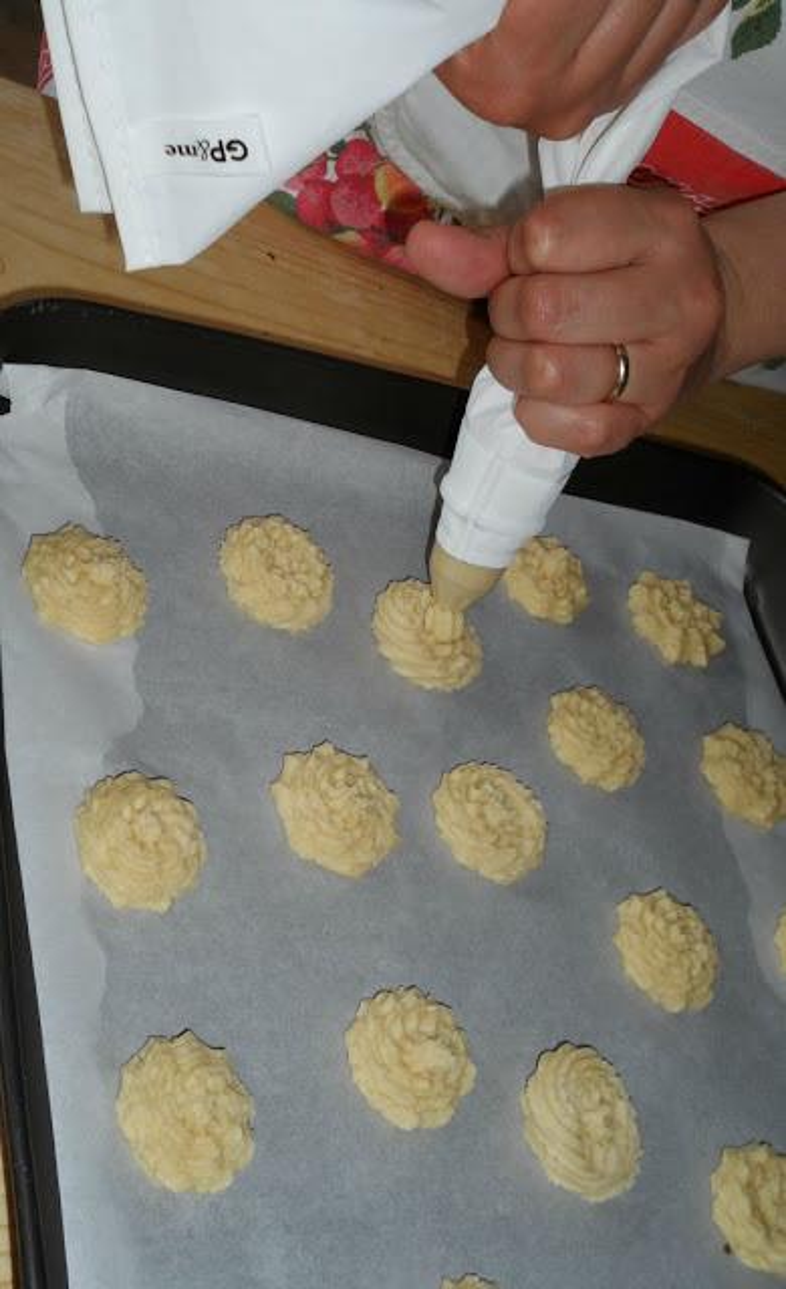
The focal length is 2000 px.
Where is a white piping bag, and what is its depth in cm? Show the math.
Pixel: (490, 427)
Endpoints: (446, 605), (724, 13)
Size in pixels = √((724 − 446)² + (605 − 13)²) = 654 px
Actual size ≈ 21.7 cm
Distance = focal length × actual size ÷ size in pixels = 2000 × 21.7 ÷ 654 = 66.4 cm
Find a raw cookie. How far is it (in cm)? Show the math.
Pixel: (186, 1114)
Endpoints: (156, 1038), (218, 1189)
Size in pixels = √((218 − 156)² + (1189 − 1038)²) = 163 px
Actual size ≈ 5.3 cm
Distance = focal length × actual size ÷ size in pixels = 2000 × 5.3 ÷ 163 = 65.0 cm
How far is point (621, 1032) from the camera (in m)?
0.758
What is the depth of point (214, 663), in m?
0.753
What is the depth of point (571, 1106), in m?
0.710
